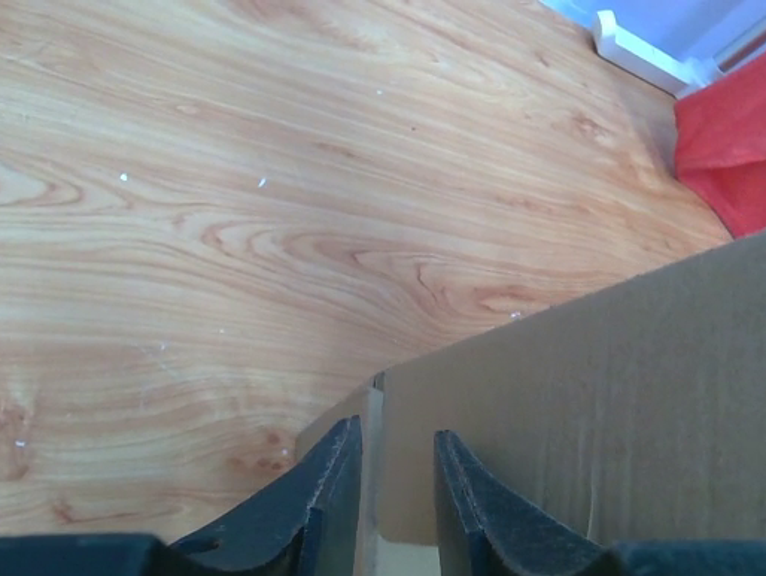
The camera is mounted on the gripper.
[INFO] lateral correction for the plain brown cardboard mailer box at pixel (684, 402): right
